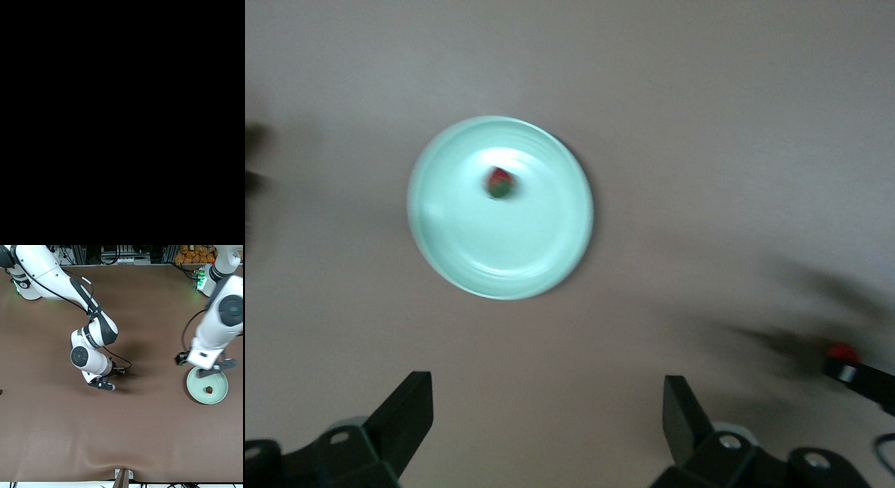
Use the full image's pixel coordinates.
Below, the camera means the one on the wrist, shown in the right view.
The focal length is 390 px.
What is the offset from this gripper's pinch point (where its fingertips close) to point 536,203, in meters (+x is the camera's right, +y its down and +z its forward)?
(-0.030, -0.112, 0.277)

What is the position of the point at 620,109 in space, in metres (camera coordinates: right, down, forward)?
(0.051, -0.149, 0.421)

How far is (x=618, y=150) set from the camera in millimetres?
429

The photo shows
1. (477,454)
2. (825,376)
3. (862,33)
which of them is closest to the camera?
(862,33)

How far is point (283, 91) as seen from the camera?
451mm

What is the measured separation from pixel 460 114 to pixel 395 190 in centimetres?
12.0

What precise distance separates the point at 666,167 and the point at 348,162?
369 millimetres

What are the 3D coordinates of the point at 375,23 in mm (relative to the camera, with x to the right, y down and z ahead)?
(-216, -247, 427)

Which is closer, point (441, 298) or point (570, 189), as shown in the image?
point (570, 189)

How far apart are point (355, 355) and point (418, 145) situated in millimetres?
286

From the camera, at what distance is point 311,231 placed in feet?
1.580

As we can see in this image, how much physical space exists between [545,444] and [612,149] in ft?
1.245

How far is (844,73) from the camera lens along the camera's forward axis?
1.298ft

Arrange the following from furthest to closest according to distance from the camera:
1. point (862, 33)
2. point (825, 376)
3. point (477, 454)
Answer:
point (477, 454), point (825, 376), point (862, 33)

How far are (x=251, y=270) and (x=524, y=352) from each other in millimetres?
366

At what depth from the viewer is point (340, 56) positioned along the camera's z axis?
437 mm

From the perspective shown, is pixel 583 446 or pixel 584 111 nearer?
pixel 584 111

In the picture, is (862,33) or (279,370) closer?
(862,33)

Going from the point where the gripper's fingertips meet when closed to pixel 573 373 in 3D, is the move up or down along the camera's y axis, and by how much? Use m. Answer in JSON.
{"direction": "down", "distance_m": 0.092}

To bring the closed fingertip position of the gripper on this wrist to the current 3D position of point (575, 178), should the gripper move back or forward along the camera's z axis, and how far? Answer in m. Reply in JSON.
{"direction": "forward", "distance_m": 0.256}

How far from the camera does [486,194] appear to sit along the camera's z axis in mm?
445

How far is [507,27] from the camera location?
16.36 inches

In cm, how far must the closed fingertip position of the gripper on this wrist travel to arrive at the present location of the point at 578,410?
35.9

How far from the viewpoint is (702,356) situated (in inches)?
18.37

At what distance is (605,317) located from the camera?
1.534 feet

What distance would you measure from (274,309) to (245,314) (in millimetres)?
42

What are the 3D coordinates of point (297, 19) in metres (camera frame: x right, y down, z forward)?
(-0.306, -0.253, 0.433)
